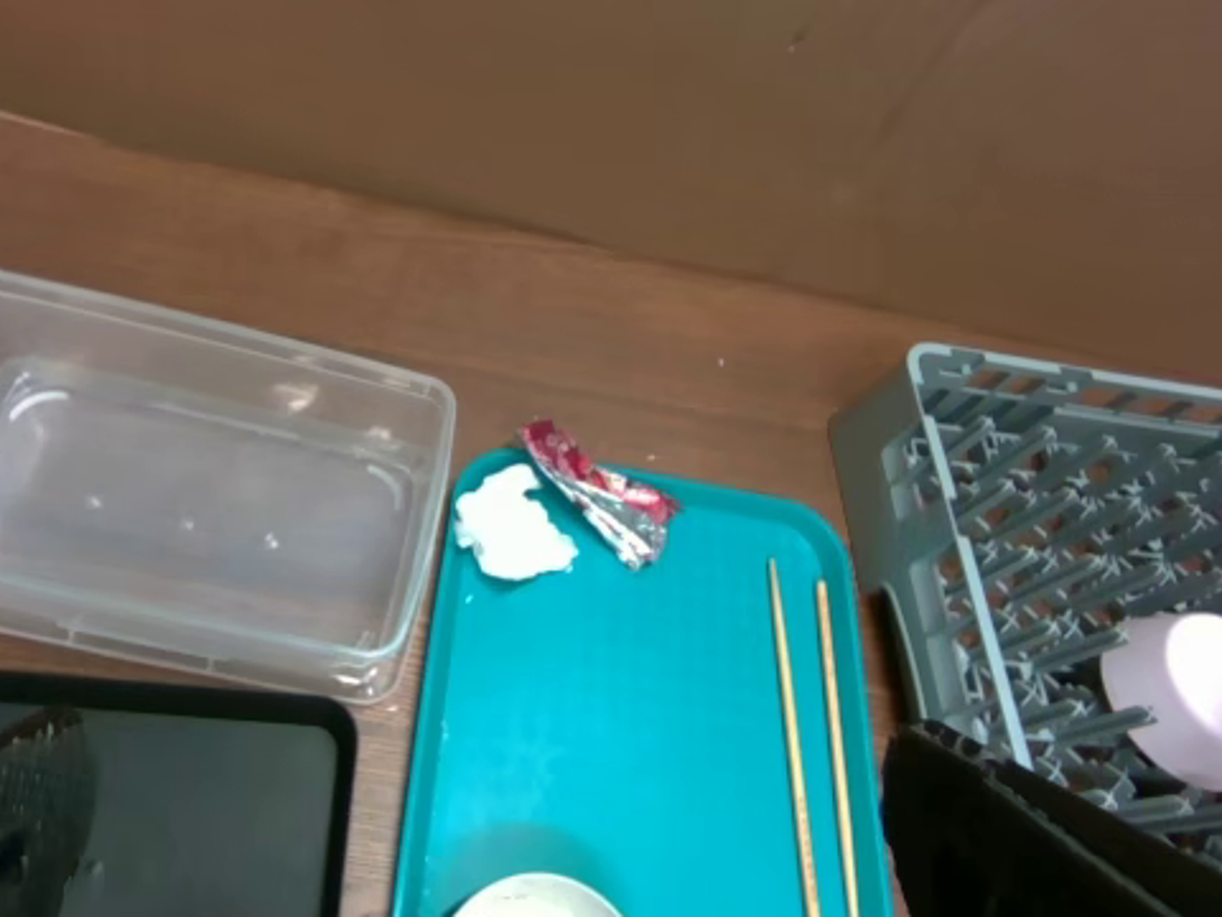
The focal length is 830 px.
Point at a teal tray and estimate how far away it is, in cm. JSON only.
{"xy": [602, 778], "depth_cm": 52.2}
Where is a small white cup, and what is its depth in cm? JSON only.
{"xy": [1195, 671], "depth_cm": 53.8}
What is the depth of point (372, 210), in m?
0.724
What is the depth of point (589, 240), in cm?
75.3
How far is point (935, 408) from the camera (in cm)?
67.4
